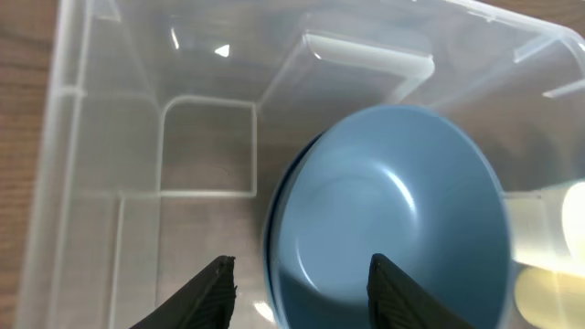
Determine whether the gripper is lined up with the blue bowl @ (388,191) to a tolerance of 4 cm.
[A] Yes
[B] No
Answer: [B]
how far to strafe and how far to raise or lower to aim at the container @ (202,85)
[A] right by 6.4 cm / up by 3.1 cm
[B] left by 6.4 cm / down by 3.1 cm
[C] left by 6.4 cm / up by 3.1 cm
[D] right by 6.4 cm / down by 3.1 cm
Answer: [C]
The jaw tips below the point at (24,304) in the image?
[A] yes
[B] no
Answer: [B]
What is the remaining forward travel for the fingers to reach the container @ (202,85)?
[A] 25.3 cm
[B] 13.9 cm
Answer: [B]
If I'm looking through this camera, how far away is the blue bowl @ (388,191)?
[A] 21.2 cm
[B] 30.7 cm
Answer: [A]
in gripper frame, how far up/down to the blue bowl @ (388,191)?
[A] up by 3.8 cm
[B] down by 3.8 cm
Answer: [B]
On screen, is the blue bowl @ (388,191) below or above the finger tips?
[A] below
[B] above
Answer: [B]
